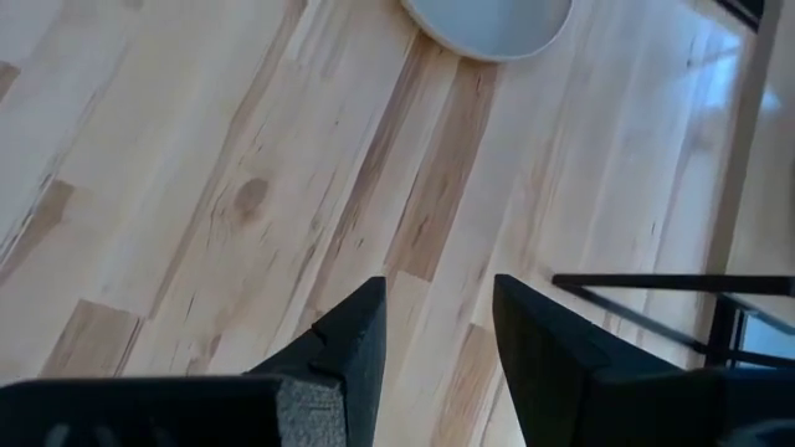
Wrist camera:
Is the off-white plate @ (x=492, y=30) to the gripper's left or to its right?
right

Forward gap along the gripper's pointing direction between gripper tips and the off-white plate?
0.308 meters

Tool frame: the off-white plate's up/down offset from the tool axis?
0.092 meters up

